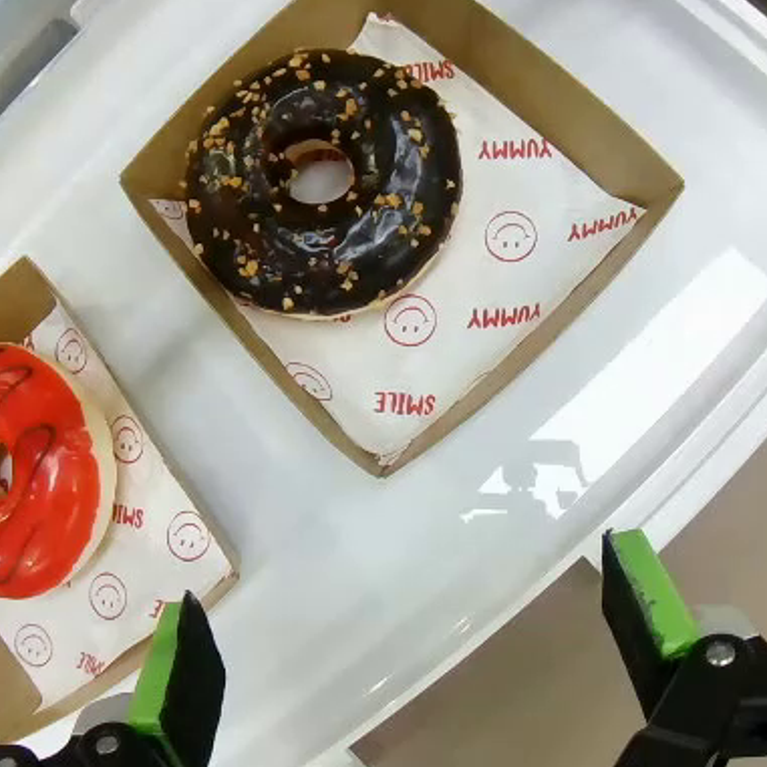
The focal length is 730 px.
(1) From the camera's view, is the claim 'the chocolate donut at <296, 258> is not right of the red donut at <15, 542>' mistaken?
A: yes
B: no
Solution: A: yes
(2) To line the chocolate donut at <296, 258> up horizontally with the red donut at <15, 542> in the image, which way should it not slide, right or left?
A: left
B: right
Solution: B: right
